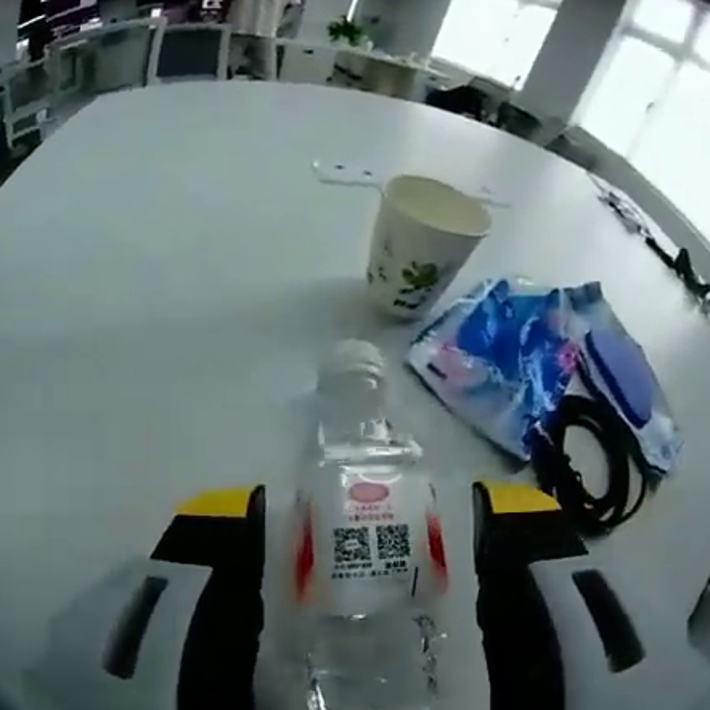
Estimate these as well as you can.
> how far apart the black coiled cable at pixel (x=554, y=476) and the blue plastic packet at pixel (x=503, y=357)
~8.3 cm
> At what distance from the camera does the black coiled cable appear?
17.0 cm from the camera.
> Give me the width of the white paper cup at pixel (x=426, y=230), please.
Roughly 5.6 cm.
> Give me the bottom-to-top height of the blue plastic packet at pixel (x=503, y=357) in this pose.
It stands 4.0 cm high.
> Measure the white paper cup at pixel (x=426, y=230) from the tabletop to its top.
Its top is 7.9 cm up.
